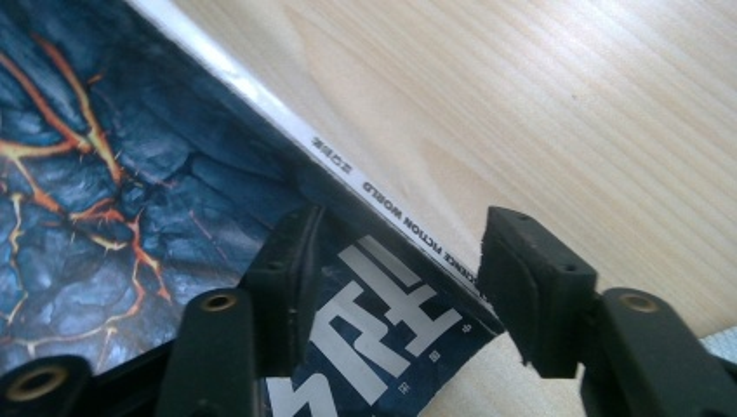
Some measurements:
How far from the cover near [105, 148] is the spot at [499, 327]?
13.3 cm
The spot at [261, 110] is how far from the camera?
14.9 cm
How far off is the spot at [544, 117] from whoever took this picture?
15.8 cm
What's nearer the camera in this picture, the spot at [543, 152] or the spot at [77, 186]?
the spot at [77, 186]
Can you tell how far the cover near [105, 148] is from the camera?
11.7 cm
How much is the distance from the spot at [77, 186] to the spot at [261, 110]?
6.7 cm
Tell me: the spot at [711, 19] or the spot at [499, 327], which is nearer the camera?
the spot at [499, 327]
